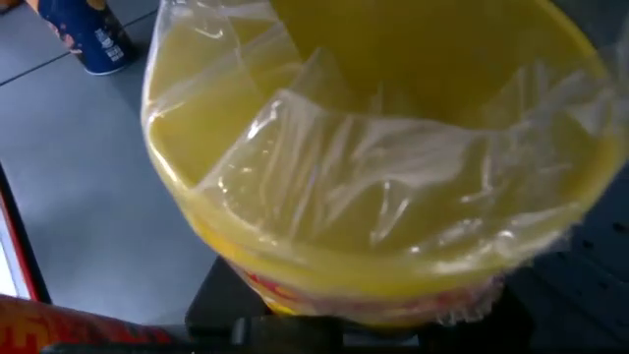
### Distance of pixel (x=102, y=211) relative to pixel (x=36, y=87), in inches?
Roughly 9.2 inches.

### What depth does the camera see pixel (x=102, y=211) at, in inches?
Roughly 11.4 inches.

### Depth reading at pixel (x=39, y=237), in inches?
Roughly 11.0 inches.

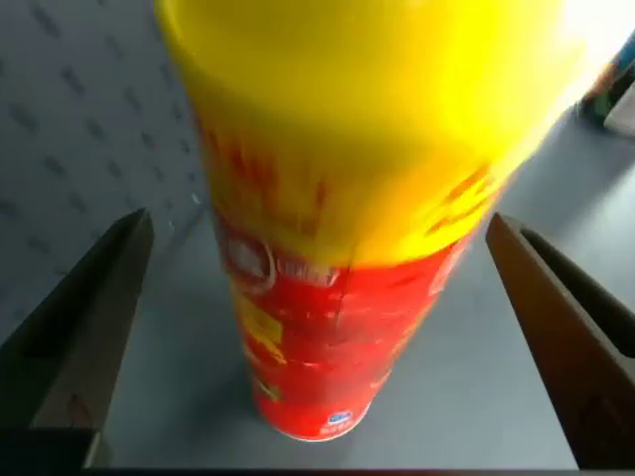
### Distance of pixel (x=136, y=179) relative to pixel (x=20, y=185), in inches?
Roughly 2.8 inches.

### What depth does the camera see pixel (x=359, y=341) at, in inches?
Roughly 4.2 inches.

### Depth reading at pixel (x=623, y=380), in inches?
Roughly 3.1 inches.

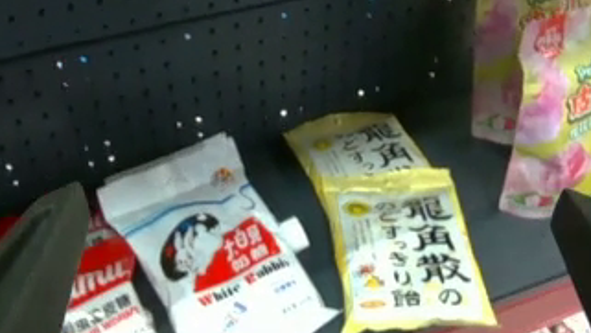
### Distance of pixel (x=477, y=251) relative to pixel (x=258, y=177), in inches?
Roughly 9.4 inches.

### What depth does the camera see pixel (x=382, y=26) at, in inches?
Roughly 26.6 inches.

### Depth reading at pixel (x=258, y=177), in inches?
Roughly 25.8 inches.

